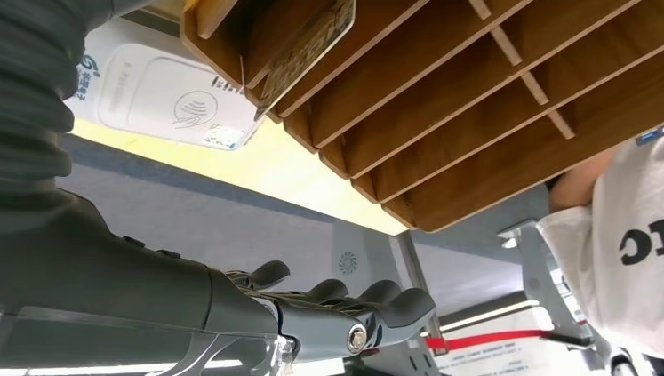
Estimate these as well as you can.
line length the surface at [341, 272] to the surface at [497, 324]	681 cm.
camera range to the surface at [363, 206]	54 cm.
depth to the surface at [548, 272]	324 cm.
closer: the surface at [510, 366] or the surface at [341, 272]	The surface at [341, 272].
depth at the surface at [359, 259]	155 cm.
